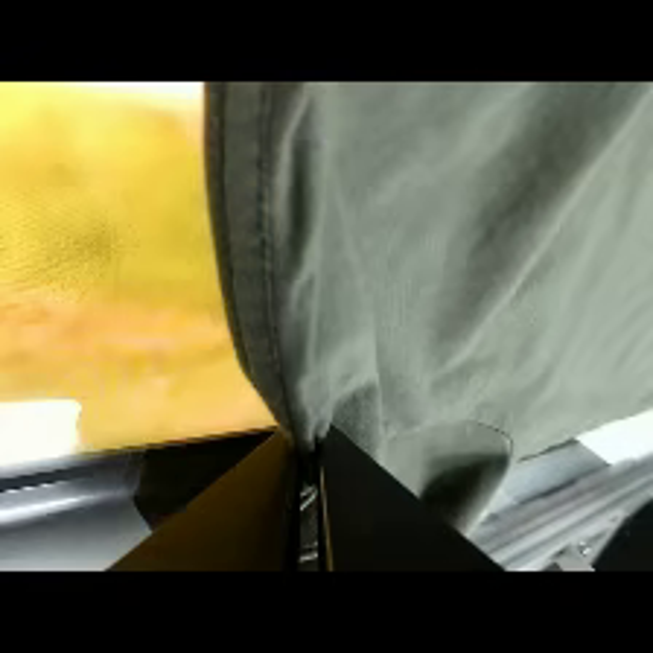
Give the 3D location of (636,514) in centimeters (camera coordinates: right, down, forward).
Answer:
(31.7, 16.9, 66.8)

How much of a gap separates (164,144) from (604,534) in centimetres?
60.8

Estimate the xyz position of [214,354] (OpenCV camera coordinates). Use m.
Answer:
(-0.025, 0.005, 0.197)

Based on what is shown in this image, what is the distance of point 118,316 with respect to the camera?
168 mm

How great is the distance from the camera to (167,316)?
0.178m

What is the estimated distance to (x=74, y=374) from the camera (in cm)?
17.0

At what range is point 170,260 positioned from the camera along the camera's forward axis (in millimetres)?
168

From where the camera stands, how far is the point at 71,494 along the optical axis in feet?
0.639

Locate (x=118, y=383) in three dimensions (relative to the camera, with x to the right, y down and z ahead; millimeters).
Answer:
(-48, 12, 180)

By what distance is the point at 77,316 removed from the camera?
16.1cm

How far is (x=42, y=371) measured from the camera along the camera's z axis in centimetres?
16.4

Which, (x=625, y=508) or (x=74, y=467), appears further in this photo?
(x=625, y=508)

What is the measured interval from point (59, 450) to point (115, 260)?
0.185 feet

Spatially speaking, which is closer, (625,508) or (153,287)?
(153,287)

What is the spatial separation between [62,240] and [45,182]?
0.045 ft

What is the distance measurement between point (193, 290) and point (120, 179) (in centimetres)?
3.9

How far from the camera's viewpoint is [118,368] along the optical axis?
0.177 m

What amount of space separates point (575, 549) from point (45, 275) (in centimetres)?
54.5

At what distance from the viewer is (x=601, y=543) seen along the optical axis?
25.08 inches

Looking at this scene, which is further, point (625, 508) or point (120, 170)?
point (625, 508)
